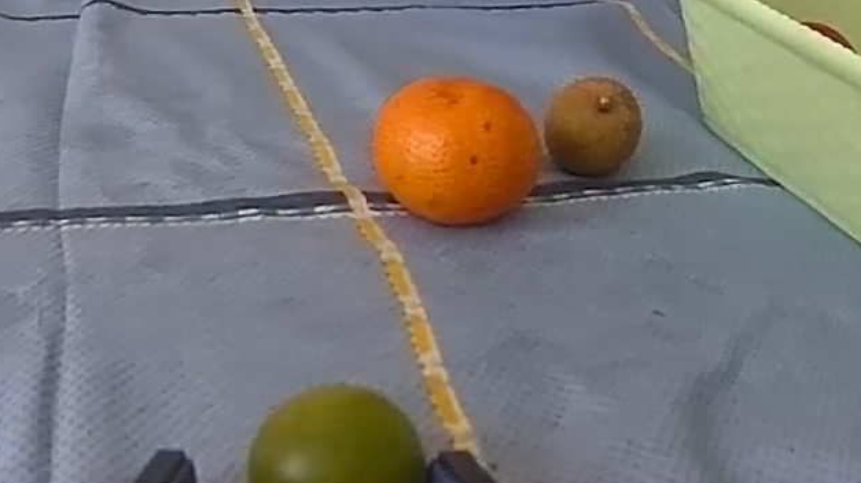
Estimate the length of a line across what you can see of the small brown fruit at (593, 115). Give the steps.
Physical size ≈ 2.8 cm
Endpoints: (593, 76), (593, 177)
Apparent size = 177 − 76 = 101 px
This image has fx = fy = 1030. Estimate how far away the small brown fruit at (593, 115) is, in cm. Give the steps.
Depth = focal length × physical size / apparent size = 1030 × 2.8 / 101 = 28.6 cm
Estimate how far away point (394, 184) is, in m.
0.243
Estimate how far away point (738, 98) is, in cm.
28.6
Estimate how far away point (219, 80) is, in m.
0.321
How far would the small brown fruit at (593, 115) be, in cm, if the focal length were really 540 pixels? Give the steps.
Depth = focal length × physical size / apparent size = 540 × 2.8 / 101 = 15.0 cm
